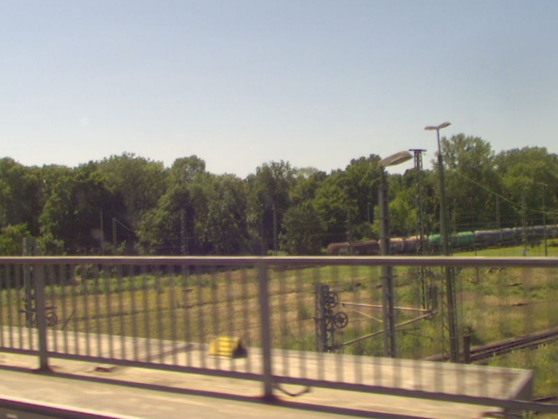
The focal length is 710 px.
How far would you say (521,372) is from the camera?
41148 millimetres

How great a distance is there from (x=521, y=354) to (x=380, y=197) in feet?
99.9

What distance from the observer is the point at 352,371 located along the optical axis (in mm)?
44539

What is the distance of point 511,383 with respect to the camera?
133ft

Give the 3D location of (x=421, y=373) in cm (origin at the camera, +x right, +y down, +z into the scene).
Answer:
(881, 979, 4526)

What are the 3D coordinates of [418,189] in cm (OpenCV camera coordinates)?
(1131, -159, 6024)

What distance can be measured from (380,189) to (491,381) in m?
28.0

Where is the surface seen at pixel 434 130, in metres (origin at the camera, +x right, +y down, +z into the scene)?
(5.95, -2.93, 28.40)

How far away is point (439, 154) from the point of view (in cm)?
2837

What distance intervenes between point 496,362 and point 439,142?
1775 cm

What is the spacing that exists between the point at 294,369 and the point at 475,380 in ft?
35.1

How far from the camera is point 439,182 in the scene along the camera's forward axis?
28221mm

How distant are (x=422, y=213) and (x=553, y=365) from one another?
62.6ft

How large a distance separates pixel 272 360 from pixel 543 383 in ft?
50.3

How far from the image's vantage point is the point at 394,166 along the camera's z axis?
15.2m

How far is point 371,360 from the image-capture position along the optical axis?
4738cm

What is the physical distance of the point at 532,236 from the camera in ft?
174

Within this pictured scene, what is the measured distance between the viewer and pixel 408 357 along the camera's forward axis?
1907 inches
